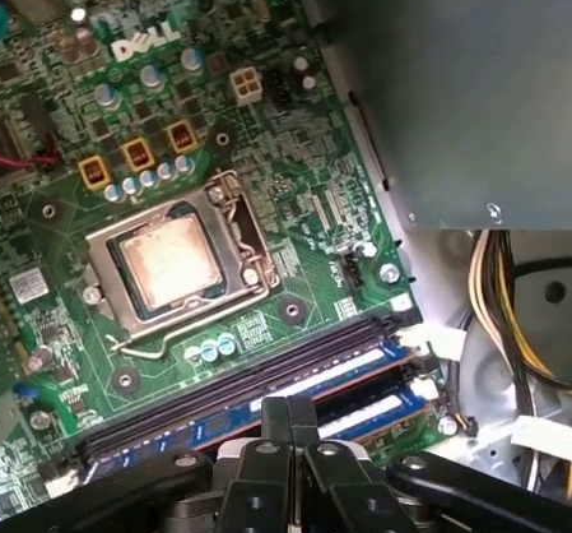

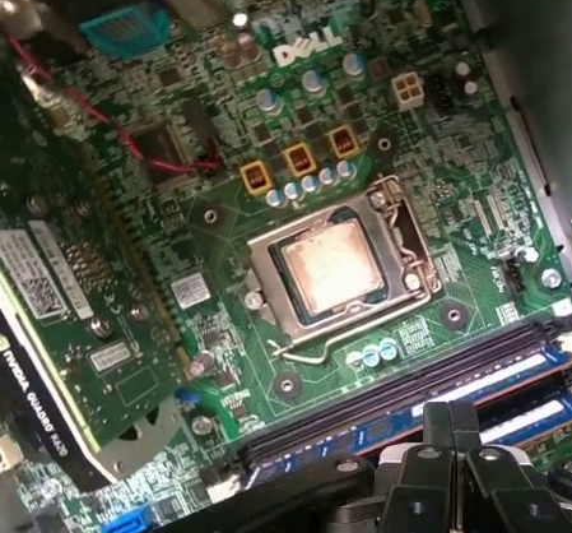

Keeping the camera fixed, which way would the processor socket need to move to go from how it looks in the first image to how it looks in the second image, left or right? Right.
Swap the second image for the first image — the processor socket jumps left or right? Left.
